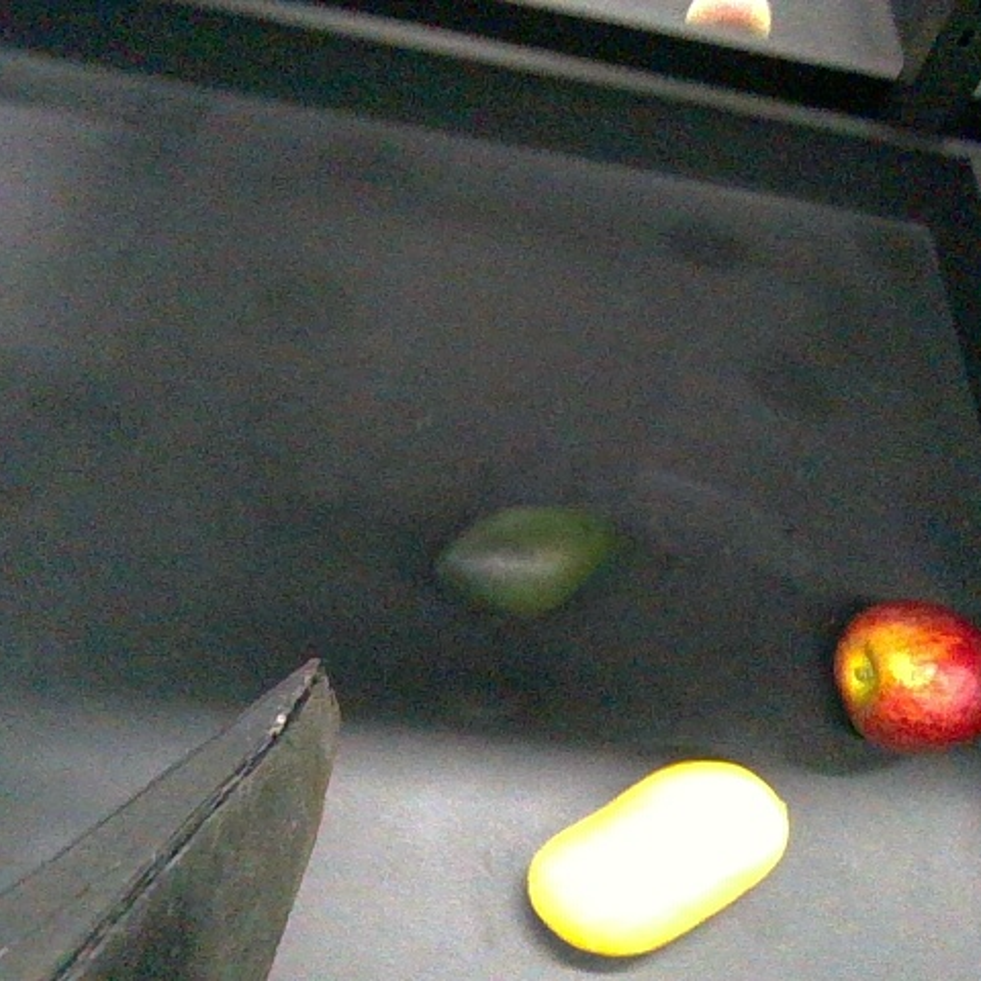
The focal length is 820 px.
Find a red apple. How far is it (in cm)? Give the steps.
Location: (920, 677)
Endpoints: (923, 601), (923, 751)
Span in pixels = 751 - 601 = 150 px
Real span ~ 7.4 cm
Distance = focal length * real span / span in pixels = 820 * 7.4 / 150 = 40.5 cm
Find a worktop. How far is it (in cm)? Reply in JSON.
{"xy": [238, 307], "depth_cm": 52.0}
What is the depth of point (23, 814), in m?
0.35
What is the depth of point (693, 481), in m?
0.50
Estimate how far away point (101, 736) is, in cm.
37.0
